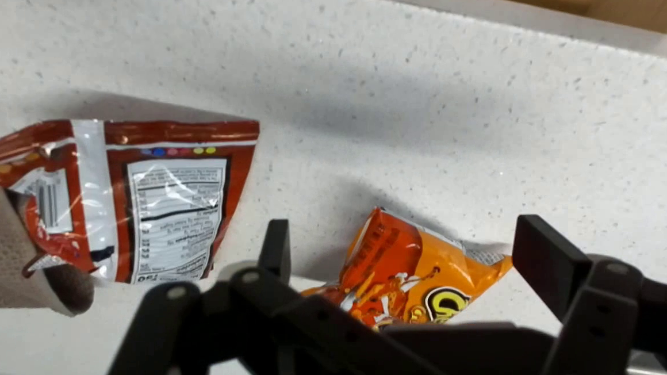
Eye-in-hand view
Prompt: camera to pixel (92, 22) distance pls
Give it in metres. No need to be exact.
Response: 0.20 m

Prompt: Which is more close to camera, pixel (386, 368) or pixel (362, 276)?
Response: Pixel (386, 368)

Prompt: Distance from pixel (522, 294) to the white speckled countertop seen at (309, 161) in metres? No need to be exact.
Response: 0.19 m

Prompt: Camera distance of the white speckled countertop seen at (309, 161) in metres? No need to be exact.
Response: 0.25 m

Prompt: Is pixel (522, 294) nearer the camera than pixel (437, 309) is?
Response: No

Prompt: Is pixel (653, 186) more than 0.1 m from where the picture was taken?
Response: Yes

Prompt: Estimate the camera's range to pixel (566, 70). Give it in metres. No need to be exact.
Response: 0.20 m

